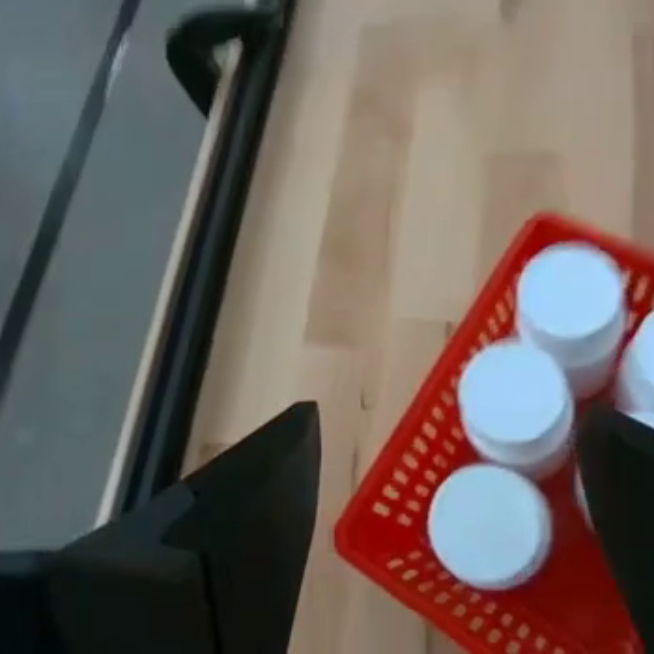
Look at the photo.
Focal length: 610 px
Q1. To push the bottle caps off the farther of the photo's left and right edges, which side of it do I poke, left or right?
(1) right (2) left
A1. (1)

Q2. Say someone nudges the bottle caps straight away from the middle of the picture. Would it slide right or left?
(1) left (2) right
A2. (2)

